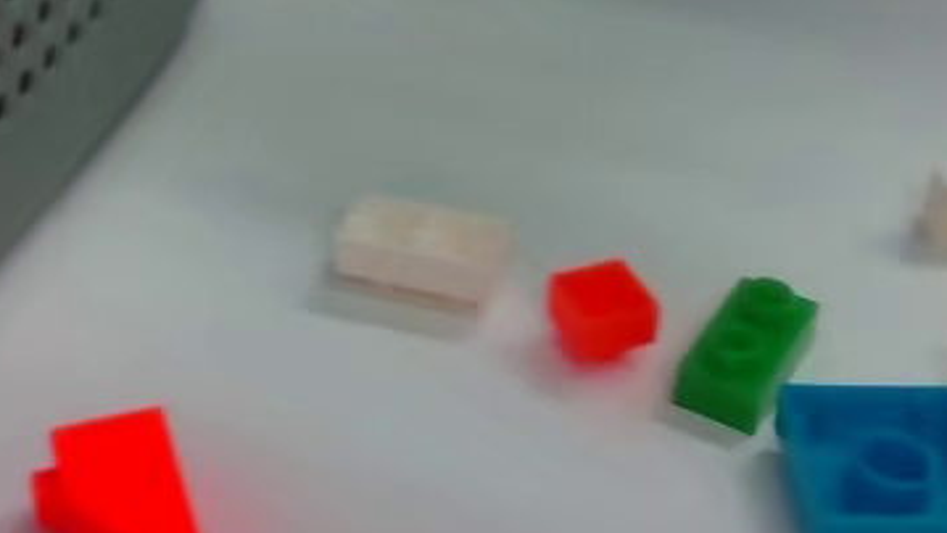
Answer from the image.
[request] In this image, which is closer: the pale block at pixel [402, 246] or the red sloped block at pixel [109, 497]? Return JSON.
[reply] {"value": "red sloped block"}
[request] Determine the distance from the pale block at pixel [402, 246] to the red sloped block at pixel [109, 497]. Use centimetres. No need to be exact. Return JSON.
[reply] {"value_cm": 8}
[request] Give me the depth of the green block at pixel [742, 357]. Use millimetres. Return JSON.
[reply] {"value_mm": 281}
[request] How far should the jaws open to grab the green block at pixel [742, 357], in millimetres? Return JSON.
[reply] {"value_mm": 16}
